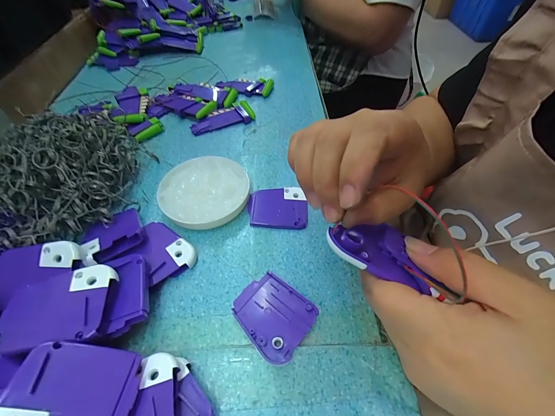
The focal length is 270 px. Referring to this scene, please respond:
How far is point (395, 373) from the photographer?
190mm

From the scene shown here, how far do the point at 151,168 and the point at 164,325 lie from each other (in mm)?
191

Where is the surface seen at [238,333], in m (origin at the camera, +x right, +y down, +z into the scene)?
(-0.030, 0.097, 0.207)

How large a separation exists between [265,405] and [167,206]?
18.5 cm

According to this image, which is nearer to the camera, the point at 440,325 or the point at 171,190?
the point at 440,325

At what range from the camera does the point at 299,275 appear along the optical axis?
0.776 feet

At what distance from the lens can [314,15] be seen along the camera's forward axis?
0.614m

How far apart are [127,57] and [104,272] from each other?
0.500m

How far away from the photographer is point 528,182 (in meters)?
0.188

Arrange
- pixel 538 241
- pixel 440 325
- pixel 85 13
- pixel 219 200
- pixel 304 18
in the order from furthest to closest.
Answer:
1. pixel 304 18
2. pixel 85 13
3. pixel 219 200
4. pixel 538 241
5. pixel 440 325

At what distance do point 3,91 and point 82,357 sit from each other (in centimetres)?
41.4

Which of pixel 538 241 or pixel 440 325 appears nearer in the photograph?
pixel 440 325

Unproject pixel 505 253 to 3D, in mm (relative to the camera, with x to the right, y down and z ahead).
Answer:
(179, 35, 210)

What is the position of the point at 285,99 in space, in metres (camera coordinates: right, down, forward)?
(0.012, -0.169, 0.414)

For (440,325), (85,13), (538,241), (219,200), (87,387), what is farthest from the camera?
(85,13)

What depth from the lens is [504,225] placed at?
21.1 cm

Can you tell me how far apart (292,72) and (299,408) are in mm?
472

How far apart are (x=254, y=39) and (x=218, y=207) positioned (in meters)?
0.503

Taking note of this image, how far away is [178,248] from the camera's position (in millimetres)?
241

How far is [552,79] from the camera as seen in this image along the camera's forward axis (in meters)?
0.192

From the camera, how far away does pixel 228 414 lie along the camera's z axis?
0.580ft

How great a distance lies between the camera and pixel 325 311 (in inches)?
8.55

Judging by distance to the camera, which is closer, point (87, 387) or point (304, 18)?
point (87, 387)
